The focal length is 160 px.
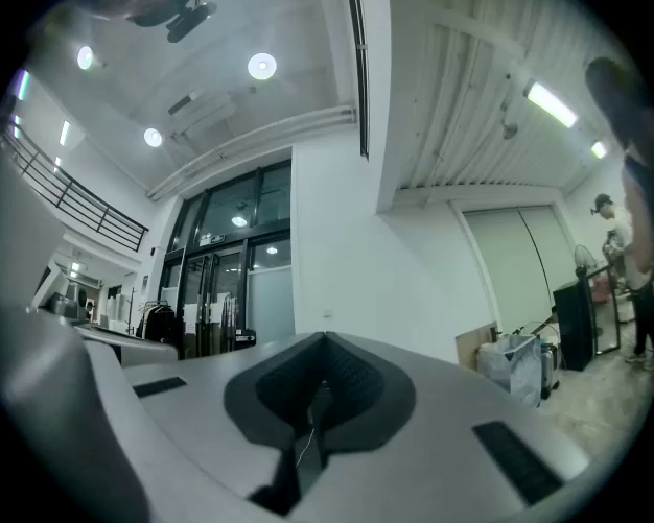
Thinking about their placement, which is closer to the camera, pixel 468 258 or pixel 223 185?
pixel 468 258

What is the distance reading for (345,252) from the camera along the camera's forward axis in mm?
1844

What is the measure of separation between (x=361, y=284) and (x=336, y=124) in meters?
3.278

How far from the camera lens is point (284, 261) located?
2.377 m

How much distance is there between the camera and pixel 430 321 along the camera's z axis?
1.421 meters

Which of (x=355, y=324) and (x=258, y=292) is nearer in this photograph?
(x=355, y=324)

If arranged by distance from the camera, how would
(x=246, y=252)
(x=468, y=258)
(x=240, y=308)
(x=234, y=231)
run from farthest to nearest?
(x=234, y=231), (x=246, y=252), (x=240, y=308), (x=468, y=258)

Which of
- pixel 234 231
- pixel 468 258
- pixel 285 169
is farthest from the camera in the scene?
pixel 285 169

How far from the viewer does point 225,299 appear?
7.569 ft

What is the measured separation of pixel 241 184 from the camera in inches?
128.41

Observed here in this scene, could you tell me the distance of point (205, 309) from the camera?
89.50 inches

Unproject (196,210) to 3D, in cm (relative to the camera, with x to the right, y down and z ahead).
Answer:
(-342.5, -132.1, 331.4)

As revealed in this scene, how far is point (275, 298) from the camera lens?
2177 mm

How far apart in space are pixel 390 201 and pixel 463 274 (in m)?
1.223

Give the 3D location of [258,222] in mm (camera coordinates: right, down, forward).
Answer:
(-1290, -723, 2769)

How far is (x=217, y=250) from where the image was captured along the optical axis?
2636mm

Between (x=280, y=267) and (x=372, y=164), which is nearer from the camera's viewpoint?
(x=372, y=164)

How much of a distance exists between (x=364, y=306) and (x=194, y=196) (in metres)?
5.154

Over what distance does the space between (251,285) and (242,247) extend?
688 mm

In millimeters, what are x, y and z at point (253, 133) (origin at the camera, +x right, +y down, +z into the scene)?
(-1572, -2725, 2575)

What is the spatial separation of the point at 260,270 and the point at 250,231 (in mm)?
751

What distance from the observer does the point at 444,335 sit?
1.341 m

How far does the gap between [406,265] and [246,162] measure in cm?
384.4
